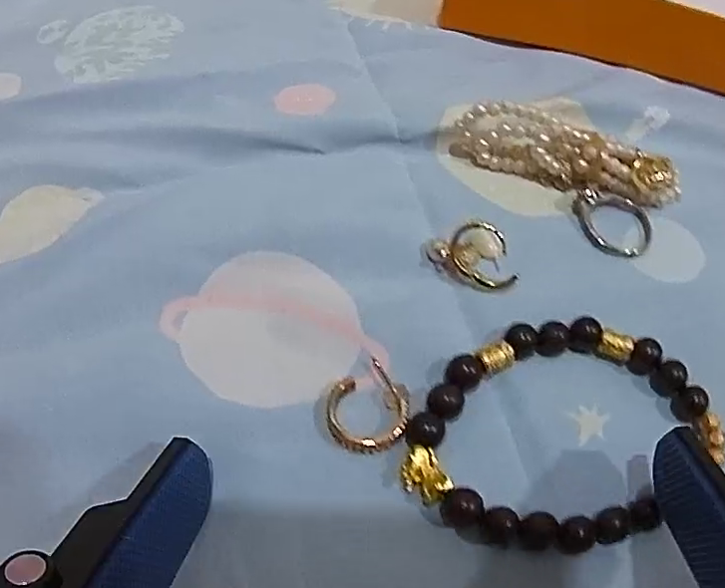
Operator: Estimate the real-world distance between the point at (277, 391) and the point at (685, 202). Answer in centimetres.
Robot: 12.9 cm
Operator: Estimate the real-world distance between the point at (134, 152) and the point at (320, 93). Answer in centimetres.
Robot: 6.2 cm
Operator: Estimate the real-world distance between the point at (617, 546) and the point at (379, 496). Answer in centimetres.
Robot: 5.0 cm
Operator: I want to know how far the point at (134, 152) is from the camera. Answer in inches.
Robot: 6.8 in
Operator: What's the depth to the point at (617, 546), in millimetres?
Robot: 111 mm
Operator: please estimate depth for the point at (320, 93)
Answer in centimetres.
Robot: 18.8 cm
